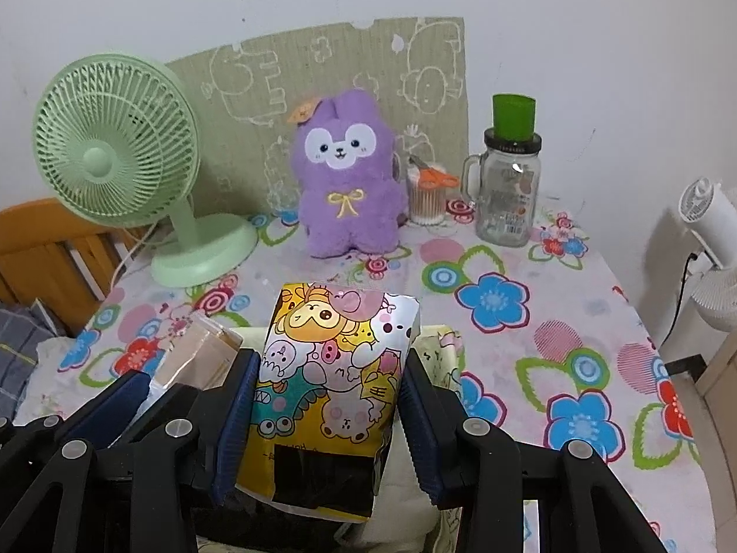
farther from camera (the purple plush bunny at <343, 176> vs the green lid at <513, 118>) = purple plush bunny
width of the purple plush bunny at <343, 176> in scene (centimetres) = 12.4
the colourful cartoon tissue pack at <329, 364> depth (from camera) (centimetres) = 10.6
